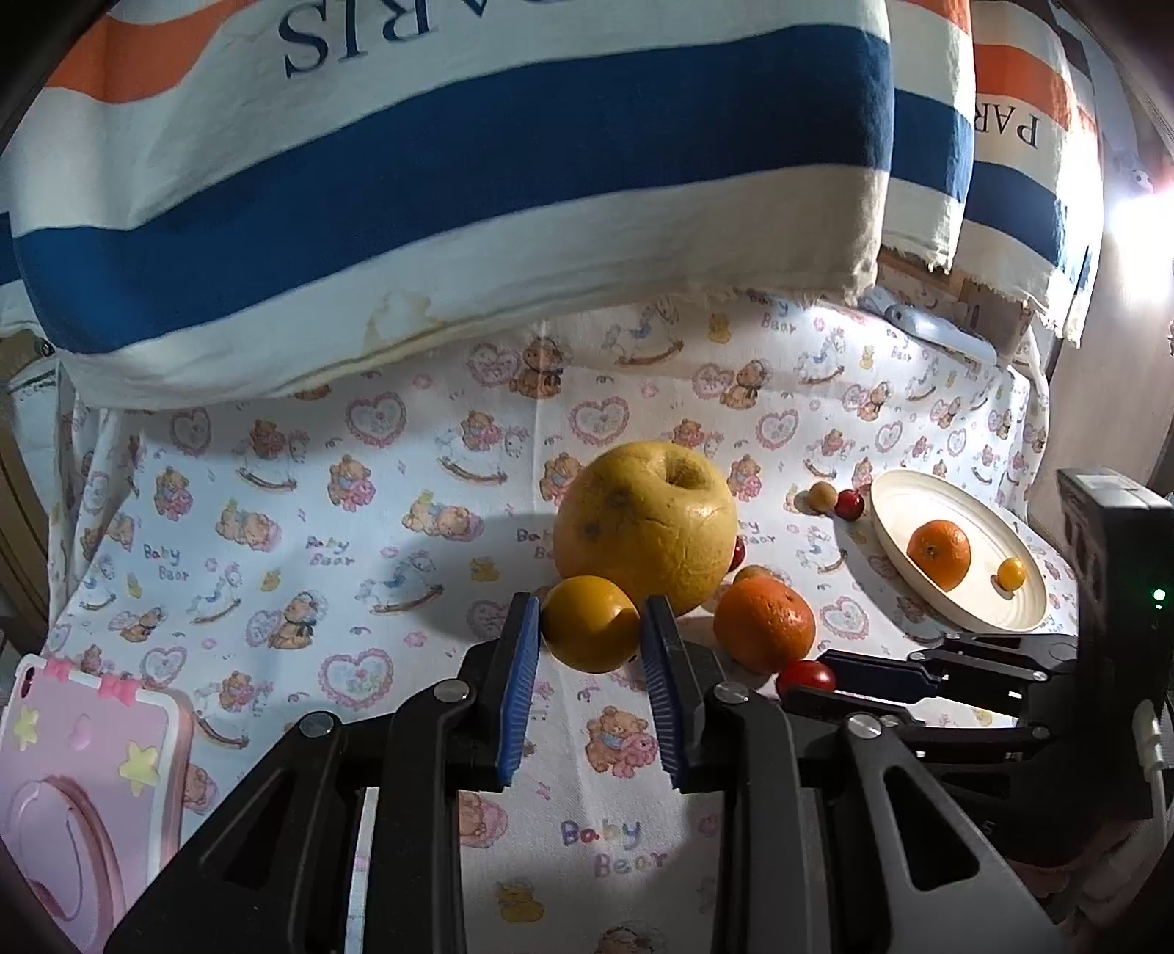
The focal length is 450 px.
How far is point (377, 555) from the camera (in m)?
0.235
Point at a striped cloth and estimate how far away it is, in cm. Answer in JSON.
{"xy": [271, 197], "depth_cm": 11.5}
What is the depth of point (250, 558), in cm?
22.2
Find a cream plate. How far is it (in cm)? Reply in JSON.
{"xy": [907, 498], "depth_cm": 32.3}
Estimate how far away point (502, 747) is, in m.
0.069
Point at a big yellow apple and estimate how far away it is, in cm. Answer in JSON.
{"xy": [646, 518], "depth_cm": 18.2}
